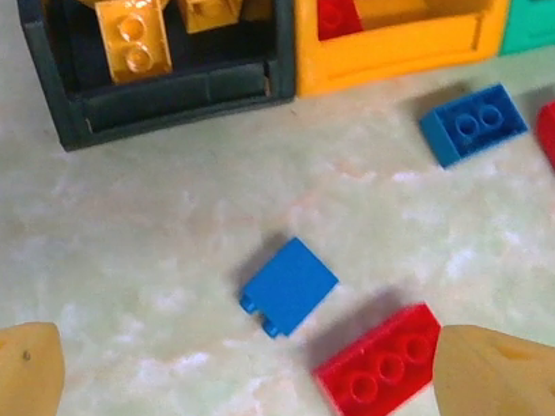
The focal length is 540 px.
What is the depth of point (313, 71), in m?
0.27
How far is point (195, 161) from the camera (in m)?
0.29
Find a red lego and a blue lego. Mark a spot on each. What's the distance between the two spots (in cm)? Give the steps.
Red lego: at (385, 367), depth ≈ 25.1 cm
Blue lego: at (294, 280), depth ≈ 26.3 cm
Gap across the image ≈ 5.7 cm
Depth gap = 26.3 - 25.1 = 1.2 cm
Distance = √(gap across the image² + depth gap²) = √(5.7² + 1.2²) = 5.8 cm
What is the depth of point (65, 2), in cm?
30.9
